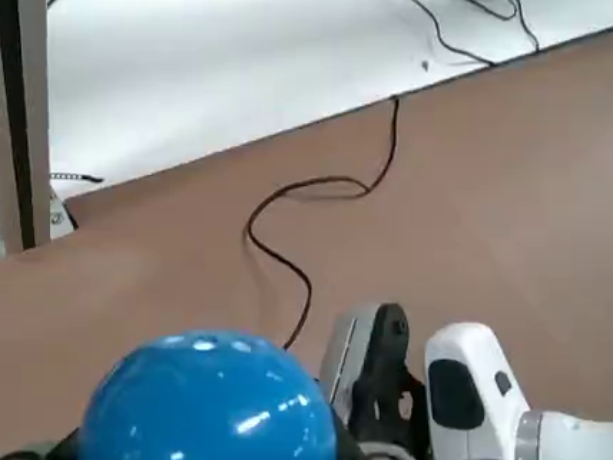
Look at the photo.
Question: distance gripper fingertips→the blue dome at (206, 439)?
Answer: About 5.6 cm.

